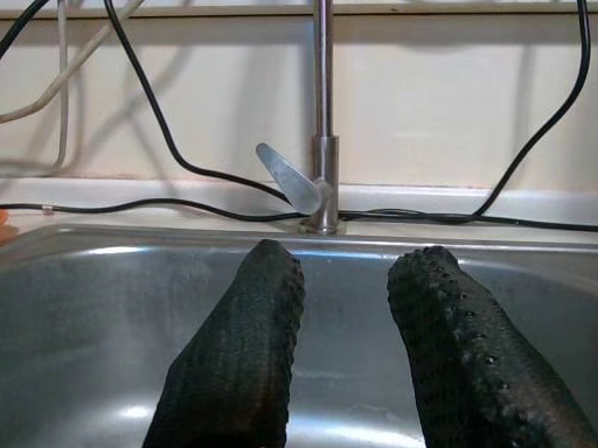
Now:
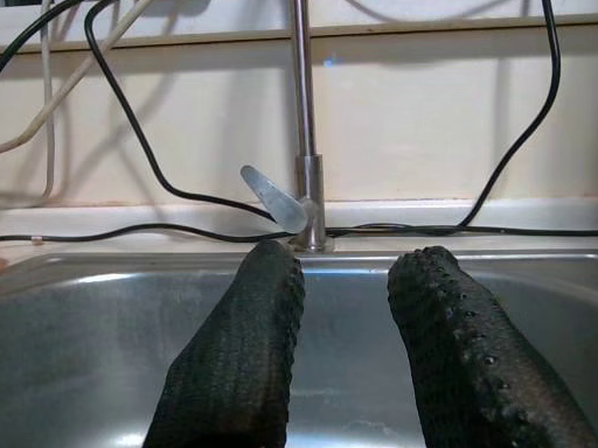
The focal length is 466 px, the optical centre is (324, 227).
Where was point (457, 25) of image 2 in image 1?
[484, 8]
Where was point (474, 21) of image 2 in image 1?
[503, 4]
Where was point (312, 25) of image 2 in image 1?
[335, 1]
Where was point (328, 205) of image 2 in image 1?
[342, 188]
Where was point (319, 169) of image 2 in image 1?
[335, 151]
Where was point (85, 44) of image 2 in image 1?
[103, 12]
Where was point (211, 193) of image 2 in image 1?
[225, 170]
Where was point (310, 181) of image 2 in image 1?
[325, 162]
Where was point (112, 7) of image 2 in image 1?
out of view
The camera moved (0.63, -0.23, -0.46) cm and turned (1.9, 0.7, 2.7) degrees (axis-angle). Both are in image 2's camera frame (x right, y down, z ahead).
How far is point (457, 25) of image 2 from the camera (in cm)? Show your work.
In image 1: (484, 8)
Lens distortion: small
Without the rotation = (484, 8) rotated by (-1.9, -0.7, -2.7) degrees = (465, 20)
Shift in x = 465 - 457 = 8 px, too small to triangulate
Depth: about 42.2 cm
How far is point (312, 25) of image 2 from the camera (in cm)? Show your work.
In image 1: (335, 1)
Lens distortion: small
Without the rotation = (335, 1) rotated by (-1.9, -0.7, -2.7) degrees = (319, 20)
Shift in x = 319 - 312 = 7 px, too small to triangulate
Depth: about 42.5 cm
